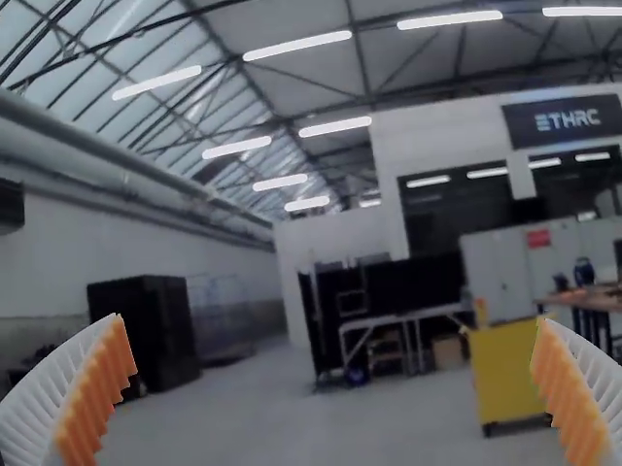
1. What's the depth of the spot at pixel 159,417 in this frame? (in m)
6.058 m
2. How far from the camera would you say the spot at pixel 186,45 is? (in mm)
6928 mm
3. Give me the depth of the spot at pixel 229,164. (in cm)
1133.7 cm
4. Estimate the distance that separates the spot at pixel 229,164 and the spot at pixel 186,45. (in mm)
4555 mm
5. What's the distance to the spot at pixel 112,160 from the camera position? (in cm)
807.5 cm
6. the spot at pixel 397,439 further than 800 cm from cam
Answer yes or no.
no
